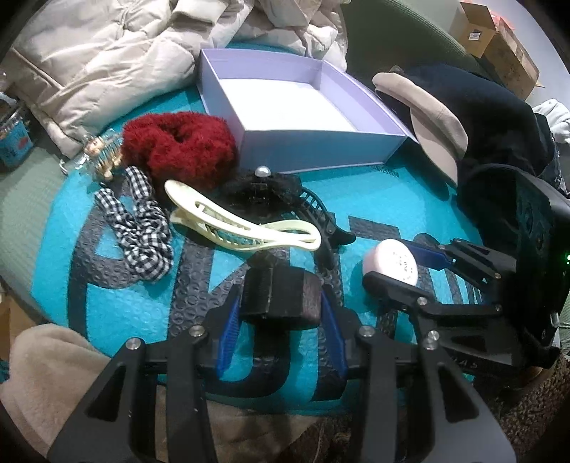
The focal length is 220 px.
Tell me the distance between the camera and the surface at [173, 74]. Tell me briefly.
Roughly 0.207 m.
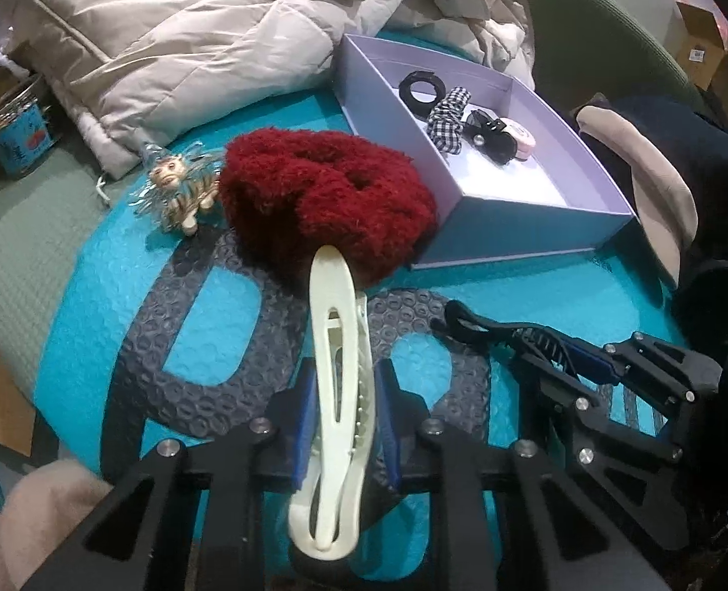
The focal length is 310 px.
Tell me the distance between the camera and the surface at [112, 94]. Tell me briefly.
Roughly 0.129 m.
